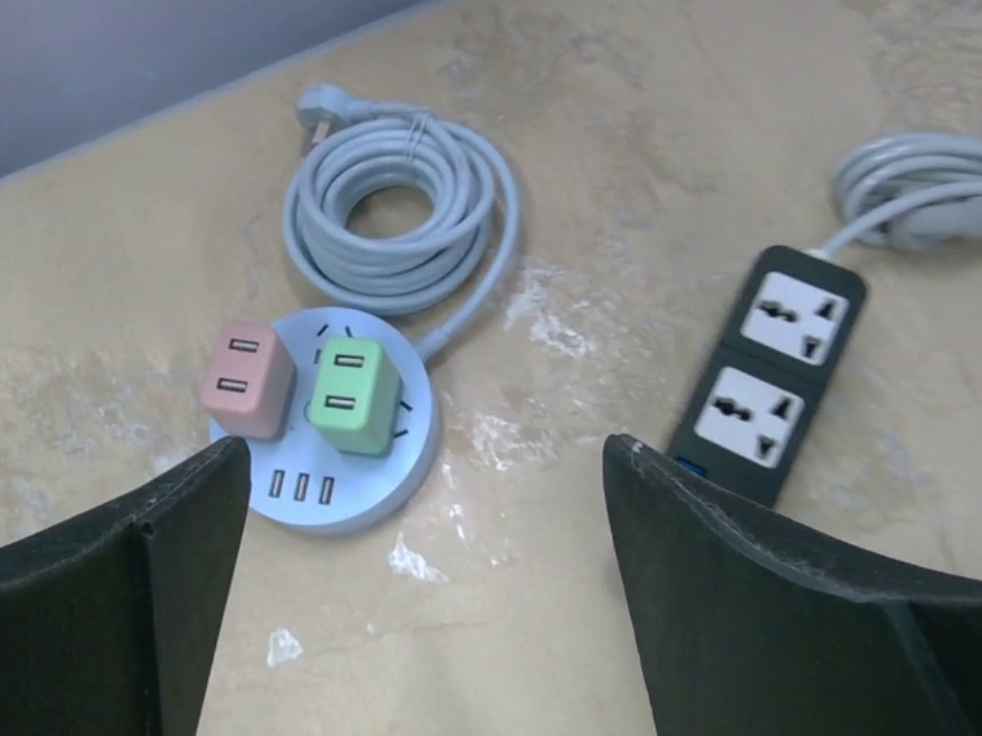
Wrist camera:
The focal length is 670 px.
Prompt: Suppose the black power strip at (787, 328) stays put and the pink plug at (246, 391) is blown toward it. Would the pink plug at (246, 391) drift to the right in the photo?
Response: Yes.

Prompt: If a gripper meant to grasp the rightmost of the green plug at (359, 382) or the black power strip in the image slipped onto the other one, which did it end up grasping?
Response: The green plug.

